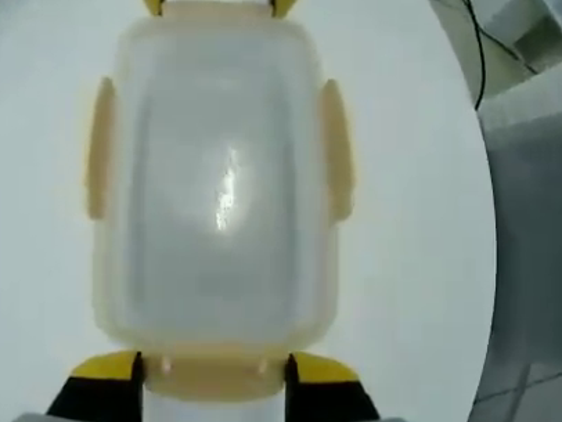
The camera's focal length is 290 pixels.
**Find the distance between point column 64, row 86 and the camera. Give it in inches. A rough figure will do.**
The camera is 7 inches from point column 64, row 86.

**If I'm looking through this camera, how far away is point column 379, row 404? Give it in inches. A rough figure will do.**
It's about 8 inches away.

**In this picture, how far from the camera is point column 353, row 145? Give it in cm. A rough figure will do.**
About 22 centimetres.

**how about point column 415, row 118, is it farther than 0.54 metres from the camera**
No.

